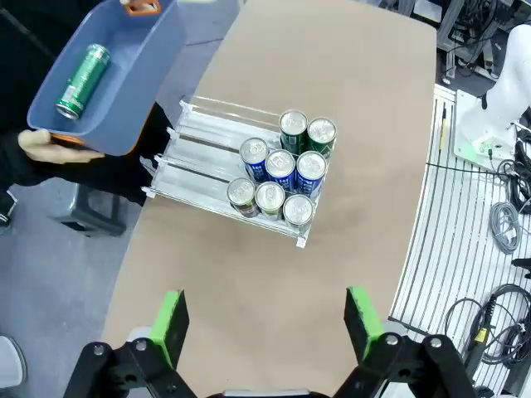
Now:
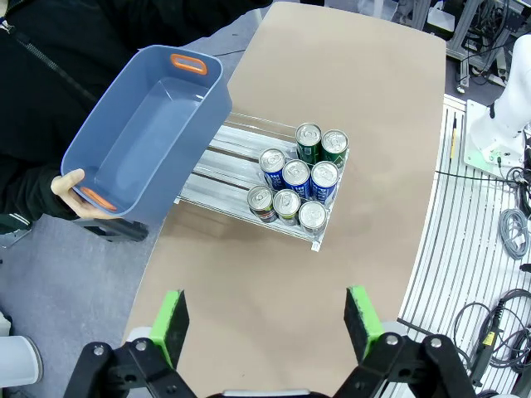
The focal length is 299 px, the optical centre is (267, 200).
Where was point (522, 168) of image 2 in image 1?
[513, 161]
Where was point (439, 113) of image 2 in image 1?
[430, 102]
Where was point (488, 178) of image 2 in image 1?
[478, 171]
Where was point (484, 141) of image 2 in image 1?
[475, 132]
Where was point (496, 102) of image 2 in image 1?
[488, 92]
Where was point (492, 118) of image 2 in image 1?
[484, 109]
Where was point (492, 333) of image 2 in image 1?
[484, 330]
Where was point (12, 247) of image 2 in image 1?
out of view
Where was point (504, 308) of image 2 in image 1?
[496, 303]
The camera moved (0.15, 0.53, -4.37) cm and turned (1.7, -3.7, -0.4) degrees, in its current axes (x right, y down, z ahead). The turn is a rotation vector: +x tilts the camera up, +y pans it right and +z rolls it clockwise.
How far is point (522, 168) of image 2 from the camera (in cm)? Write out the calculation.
Same point in image 1: (513, 161)
Lens distortion: too large to triangulate
Depth by eye ≈ 70.1 cm
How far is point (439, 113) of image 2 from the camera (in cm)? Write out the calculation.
Same point in image 1: (430, 102)
Lens distortion: too large to triangulate
Depth by eye ≈ 68.4 cm
